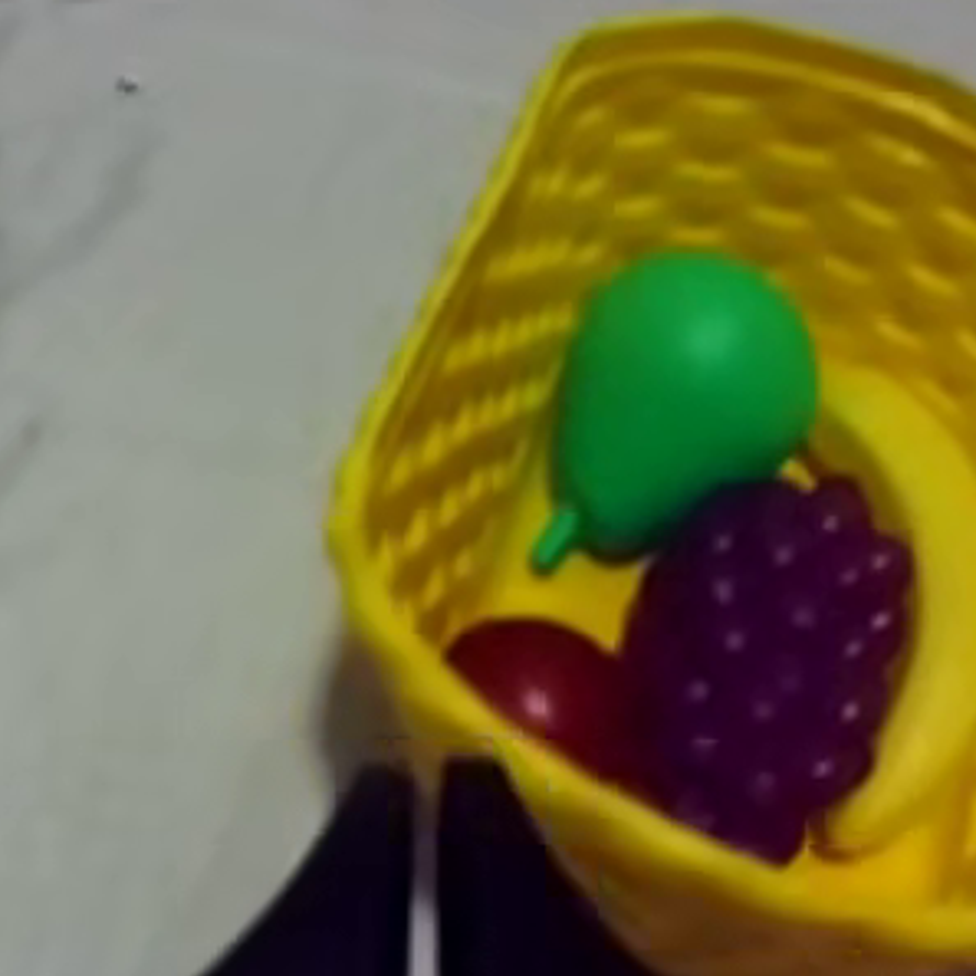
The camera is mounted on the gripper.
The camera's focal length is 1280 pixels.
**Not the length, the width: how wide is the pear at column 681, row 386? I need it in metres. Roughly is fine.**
About 0.06 metres

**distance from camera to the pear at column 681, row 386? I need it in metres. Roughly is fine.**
About 0.29 metres

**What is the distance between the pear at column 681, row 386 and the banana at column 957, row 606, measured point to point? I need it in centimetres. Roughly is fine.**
About 9 centimetres

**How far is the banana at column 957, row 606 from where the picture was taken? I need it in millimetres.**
About 305 millimetres

